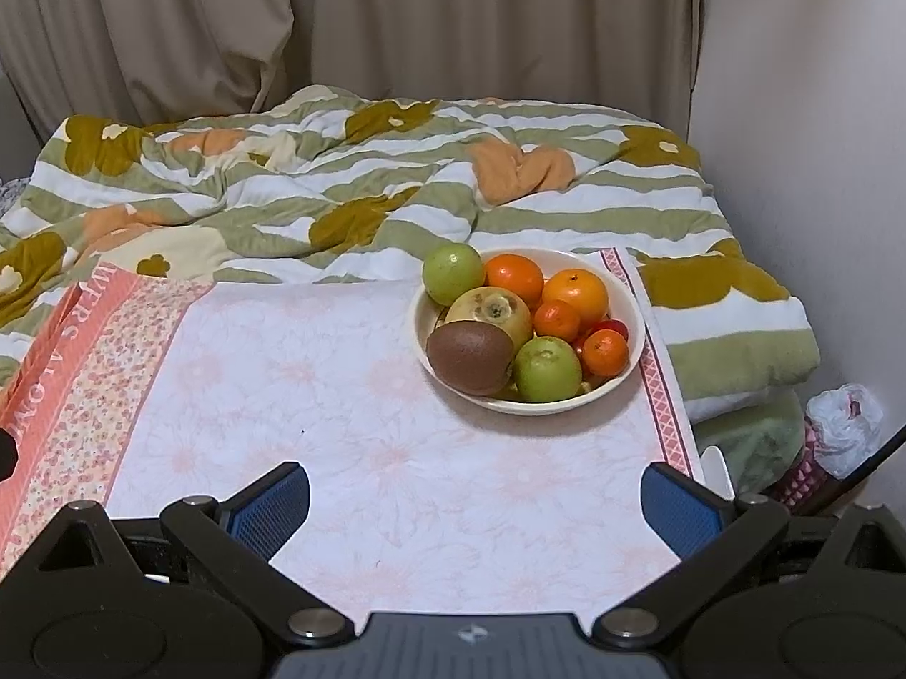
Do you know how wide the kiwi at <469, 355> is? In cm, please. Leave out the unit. 6.0
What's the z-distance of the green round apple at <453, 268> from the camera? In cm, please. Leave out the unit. 44.6
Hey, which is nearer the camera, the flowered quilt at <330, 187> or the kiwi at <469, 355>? kiwi
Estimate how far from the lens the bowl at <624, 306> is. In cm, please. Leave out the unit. 46.6
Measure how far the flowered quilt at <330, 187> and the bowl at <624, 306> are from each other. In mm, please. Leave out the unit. 764
